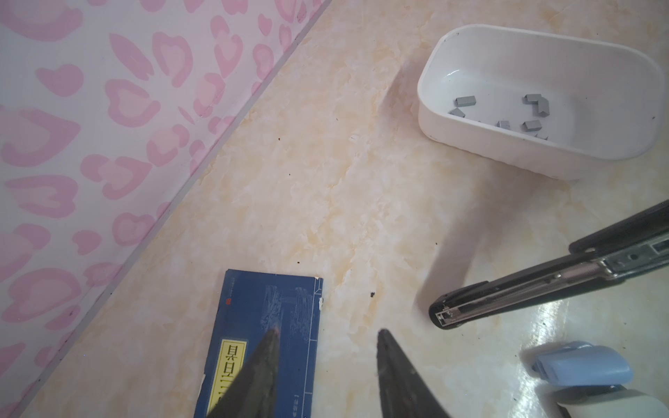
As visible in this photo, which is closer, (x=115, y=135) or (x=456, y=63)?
(x=115, y=135)

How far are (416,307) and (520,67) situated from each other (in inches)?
14.04

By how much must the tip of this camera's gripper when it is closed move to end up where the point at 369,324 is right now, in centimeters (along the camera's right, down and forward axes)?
(5.3, 8.0, 18.7)

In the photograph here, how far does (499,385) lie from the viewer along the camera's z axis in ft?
0.787

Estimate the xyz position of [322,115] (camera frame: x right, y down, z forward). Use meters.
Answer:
(-0.006, -0.153, 0.413)

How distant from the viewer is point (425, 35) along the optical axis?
436 mm

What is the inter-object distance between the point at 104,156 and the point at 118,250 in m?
0.149

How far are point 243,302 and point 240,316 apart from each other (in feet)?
0.052

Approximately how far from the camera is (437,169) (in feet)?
1.103

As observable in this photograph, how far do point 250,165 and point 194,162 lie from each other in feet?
0.380

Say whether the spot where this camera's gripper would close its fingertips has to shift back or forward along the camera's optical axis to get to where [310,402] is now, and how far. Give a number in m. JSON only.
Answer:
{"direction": "forward", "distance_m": 0.162}

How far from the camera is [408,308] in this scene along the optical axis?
0.279 metres

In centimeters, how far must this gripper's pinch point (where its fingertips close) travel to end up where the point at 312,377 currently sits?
21.3

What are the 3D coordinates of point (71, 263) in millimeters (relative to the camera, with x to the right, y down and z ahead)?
(-363, 73, 334)

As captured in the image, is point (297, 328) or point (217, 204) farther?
point (217, 204)

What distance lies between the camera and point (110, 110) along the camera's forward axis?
308 mm

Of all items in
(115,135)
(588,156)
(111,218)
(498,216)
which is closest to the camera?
(588,156)

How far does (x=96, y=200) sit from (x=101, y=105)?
12.4cm

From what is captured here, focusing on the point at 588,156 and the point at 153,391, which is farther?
the point at 153,391

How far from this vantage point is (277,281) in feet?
1.009

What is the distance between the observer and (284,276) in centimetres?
30.9

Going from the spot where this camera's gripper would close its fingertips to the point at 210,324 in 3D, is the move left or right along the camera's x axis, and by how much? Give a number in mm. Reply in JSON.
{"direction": "left", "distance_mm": 154}

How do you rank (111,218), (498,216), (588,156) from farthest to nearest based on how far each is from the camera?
(111,218), (498,216), (588,156)

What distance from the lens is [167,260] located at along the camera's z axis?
0.365 m

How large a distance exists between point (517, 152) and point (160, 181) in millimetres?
525

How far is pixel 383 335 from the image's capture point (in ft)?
0.283

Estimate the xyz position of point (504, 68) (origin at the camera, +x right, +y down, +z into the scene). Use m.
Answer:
(0.270, -0.198, 0.353)
